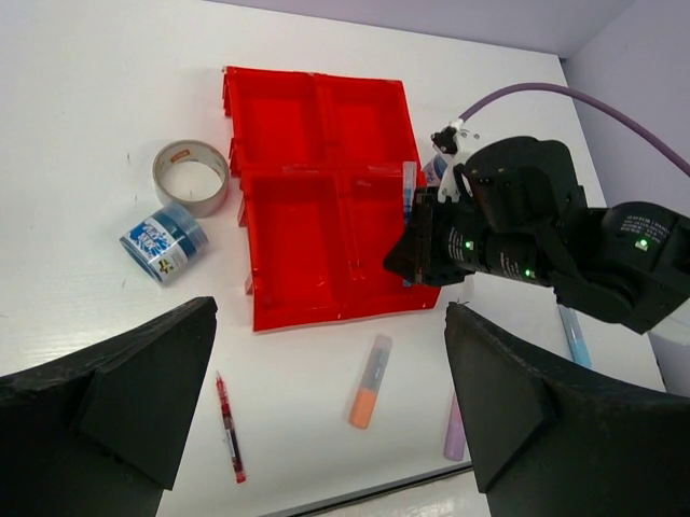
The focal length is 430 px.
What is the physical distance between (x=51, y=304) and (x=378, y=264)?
39.1 centimetres

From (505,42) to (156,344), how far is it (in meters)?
0.905

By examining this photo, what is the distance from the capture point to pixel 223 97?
1.764 feet

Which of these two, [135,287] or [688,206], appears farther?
[688,206]

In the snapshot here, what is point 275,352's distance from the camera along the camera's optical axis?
0.512 m

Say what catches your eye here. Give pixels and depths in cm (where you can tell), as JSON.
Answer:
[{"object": "tan tape ring", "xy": [192, 178]}, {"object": "red pen", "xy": [229, 428], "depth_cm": 46.8}, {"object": "blue-white roll", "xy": [165, 243], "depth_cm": 44.6}, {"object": "tray", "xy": [292, 231], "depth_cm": 56.1}, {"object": "orange highlighter", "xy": [369, 381], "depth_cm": 53.0}, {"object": "light-blue highlighter", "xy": [574, 337], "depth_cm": 65.5}]

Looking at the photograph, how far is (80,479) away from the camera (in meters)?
0.076

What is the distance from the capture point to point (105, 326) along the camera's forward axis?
1.509 feet

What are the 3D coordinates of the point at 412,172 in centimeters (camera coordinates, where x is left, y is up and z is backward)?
(-7.3, 9.7, -46.1)

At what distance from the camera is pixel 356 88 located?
0.614m

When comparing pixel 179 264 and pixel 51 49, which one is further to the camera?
pixel 51 49

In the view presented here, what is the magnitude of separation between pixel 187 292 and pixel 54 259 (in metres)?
0.145

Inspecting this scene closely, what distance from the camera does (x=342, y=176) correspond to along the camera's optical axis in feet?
1.709

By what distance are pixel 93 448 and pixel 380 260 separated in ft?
1.715

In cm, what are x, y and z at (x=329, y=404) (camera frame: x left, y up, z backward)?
(1.9, -17.3, -51.6)

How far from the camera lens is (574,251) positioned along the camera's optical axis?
0.309 m

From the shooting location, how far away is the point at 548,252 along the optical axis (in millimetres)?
312

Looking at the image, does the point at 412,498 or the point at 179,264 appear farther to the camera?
the point at 412,498
